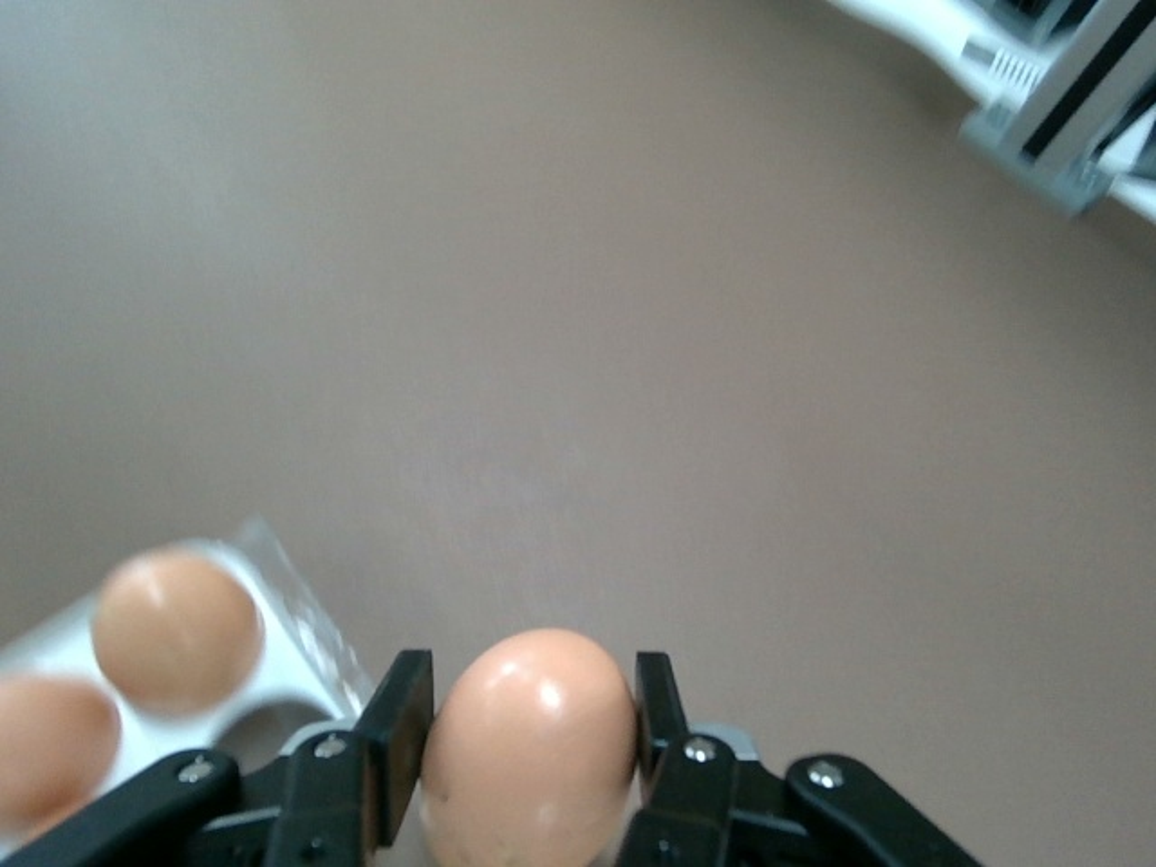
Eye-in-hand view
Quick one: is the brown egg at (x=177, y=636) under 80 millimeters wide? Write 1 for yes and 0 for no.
1

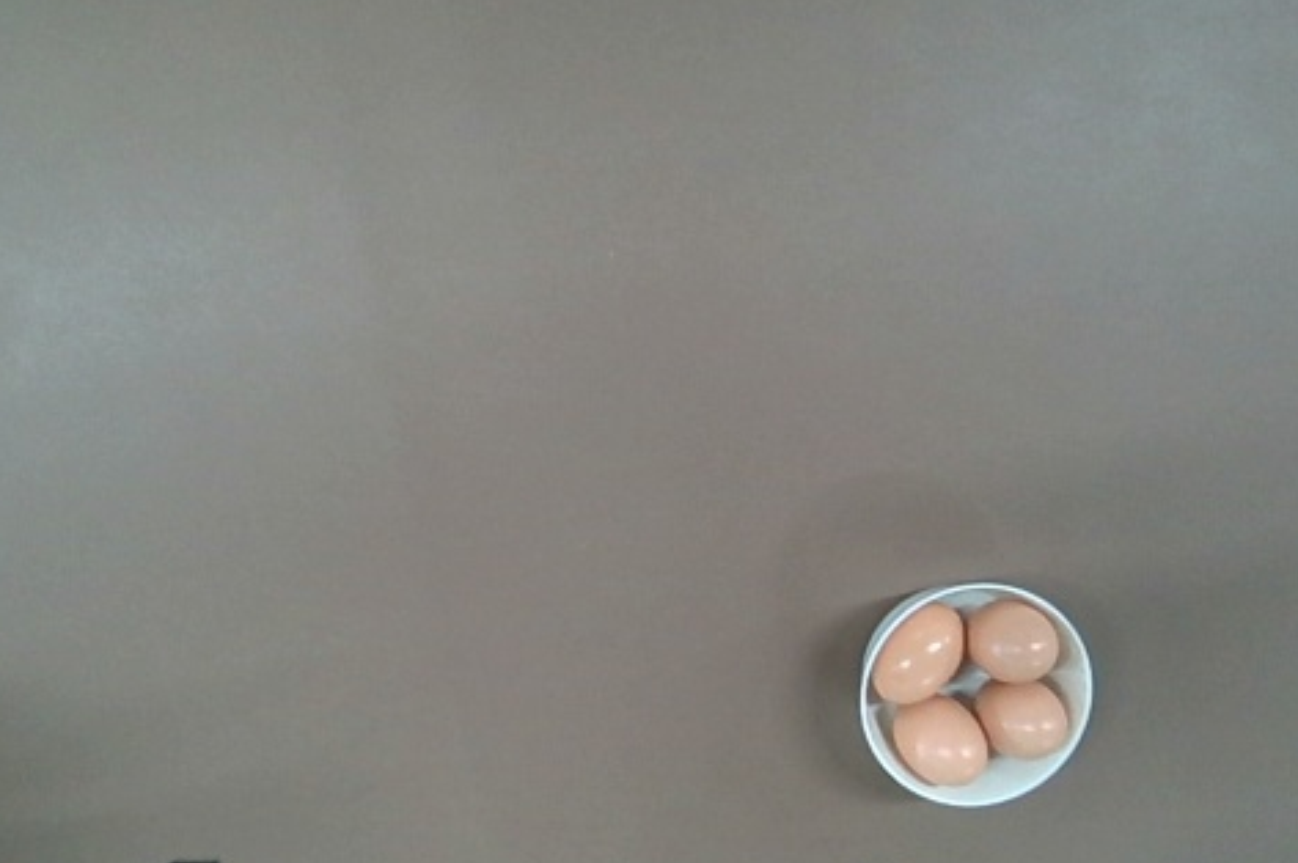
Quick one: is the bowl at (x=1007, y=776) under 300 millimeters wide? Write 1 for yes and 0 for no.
1

